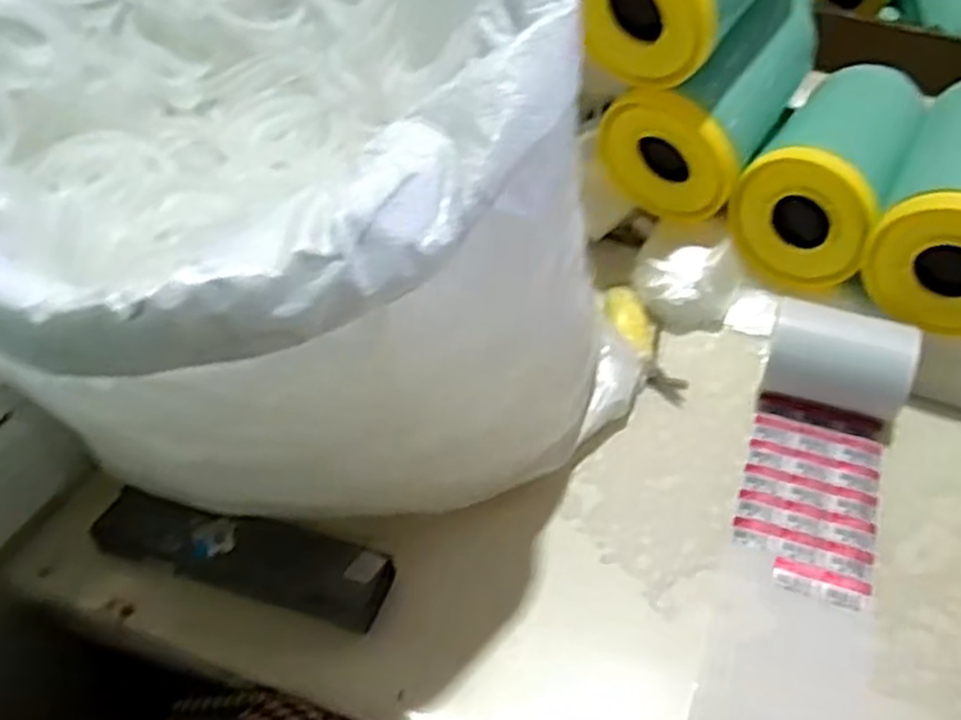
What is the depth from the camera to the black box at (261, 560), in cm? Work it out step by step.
Edges: (104, 510), (385, 600)
Actual span across the view ≈ 20.1 cm
Span in pixels = √((385 − 104)² + (600 − 510)²) = 295 px
Focal length ≈ 860 px
Distance from the camera = focal length × actual span ÷ span in pixels = 860 × 20.1 ÷ 295 = 58.6 cm
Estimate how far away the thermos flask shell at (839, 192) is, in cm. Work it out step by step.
Edges: (870, 65), (774, 288)
Actual span across the view ≈ 23.2 cm
Span in pixels = √((870 − 774)² + (288 − 65)²) = 243 px
Distance from the camera = focal length × actual span ÷ span in pixels = 860 × 23.2 ÷ 243 = 82.1 cm
